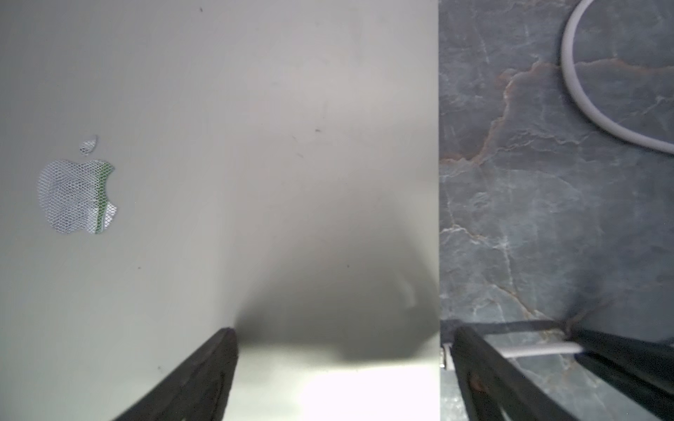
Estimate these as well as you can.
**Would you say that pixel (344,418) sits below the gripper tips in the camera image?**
Yes.

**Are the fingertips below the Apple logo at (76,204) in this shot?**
Yes.

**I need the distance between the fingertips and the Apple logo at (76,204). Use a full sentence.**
From the end effector fingertips to the Apple logo at (76,204) it is 0.119 metres.

